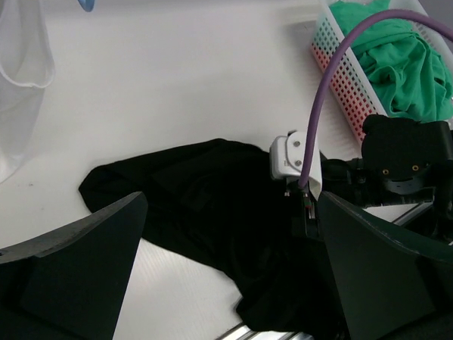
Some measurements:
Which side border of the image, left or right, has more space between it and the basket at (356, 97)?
left

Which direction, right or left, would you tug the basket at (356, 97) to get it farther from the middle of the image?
right

